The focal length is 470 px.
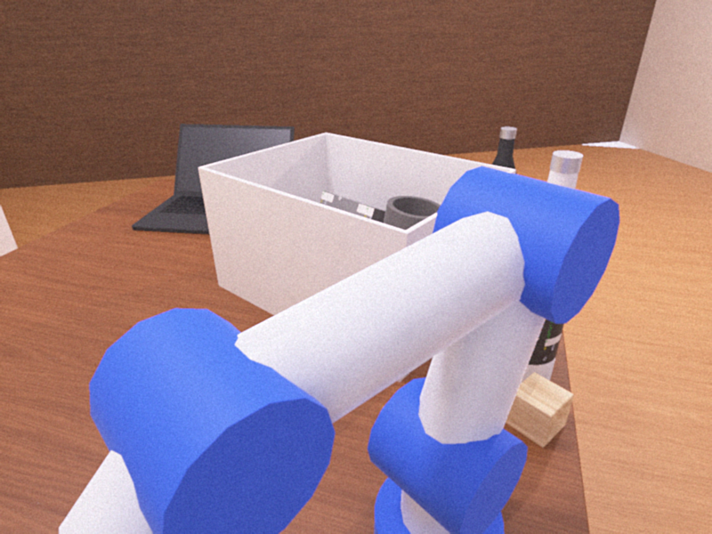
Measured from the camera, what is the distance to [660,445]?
4.926 feet

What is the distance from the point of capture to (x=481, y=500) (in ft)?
1.123

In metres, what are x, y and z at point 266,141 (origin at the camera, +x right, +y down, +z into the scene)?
(-0.234, -0.326, 1.217)

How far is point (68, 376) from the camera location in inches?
25.22

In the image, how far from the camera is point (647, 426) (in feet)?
5.147

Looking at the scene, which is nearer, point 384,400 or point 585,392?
point 384,400

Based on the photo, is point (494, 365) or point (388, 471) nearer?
point (494, 365)

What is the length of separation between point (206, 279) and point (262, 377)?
693mm

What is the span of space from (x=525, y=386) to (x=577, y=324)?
1725 millimetres

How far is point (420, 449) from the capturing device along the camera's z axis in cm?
35.9

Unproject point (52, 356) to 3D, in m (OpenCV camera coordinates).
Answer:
(-0.441, 0.130, 0.679)

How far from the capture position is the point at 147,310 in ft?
2.566

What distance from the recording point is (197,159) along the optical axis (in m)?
1.237

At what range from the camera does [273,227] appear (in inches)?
26.59

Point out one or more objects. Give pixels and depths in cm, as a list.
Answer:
- block [539,408]: 51.7 cm

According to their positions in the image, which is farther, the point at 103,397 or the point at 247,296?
the point at 247,296

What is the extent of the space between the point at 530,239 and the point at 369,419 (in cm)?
35.6

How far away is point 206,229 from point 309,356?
0.871 m
